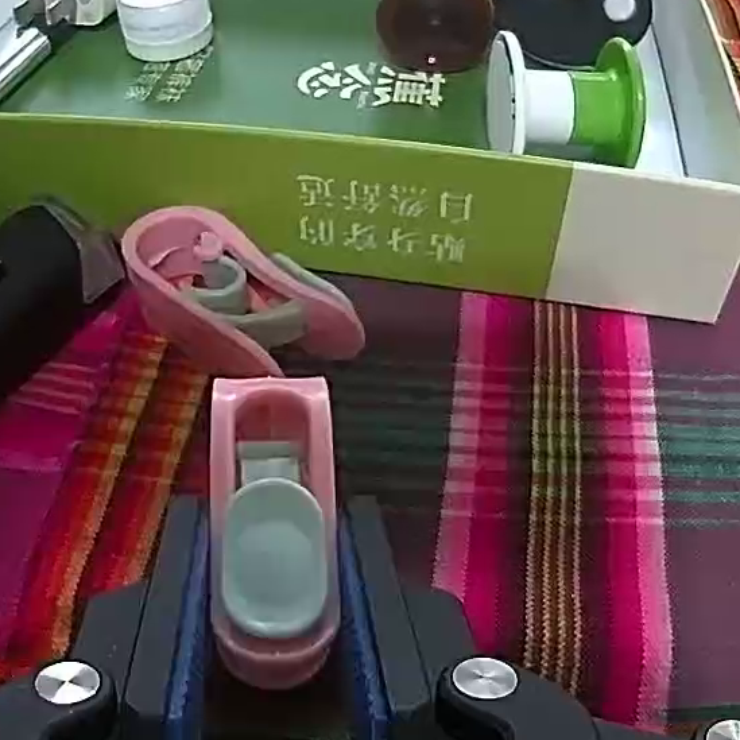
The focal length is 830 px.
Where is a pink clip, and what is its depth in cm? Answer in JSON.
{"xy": [212, 293], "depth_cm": 15.4}
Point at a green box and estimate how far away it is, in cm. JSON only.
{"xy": [654, 239], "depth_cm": 14.2}
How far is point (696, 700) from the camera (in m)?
0.105
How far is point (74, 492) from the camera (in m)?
0.144
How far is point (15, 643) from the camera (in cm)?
12.5
